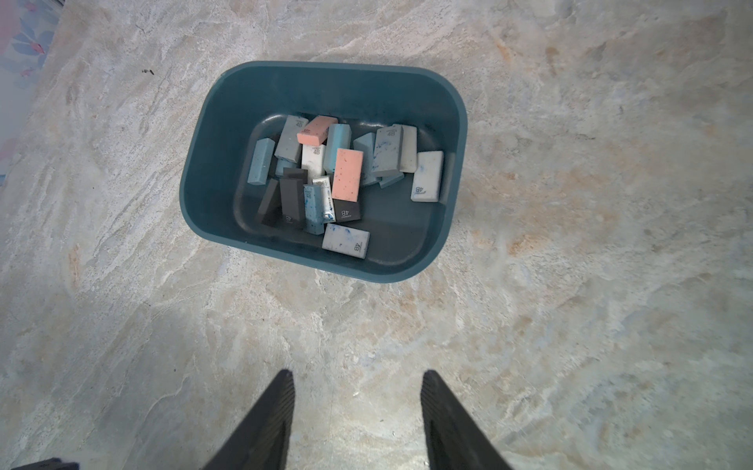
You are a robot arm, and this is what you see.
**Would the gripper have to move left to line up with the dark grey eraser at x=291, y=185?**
yes

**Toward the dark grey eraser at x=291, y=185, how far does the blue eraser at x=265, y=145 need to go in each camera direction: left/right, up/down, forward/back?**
32mm right, then 41mm down, then 21mm back

